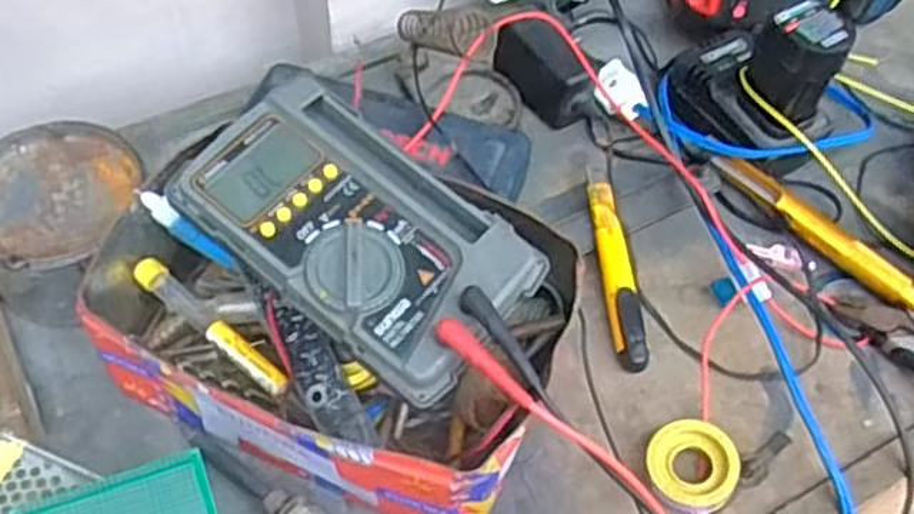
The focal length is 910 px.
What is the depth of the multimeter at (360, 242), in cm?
44.6
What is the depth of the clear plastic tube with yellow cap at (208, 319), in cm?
47.5
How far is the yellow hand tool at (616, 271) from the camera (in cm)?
55.0
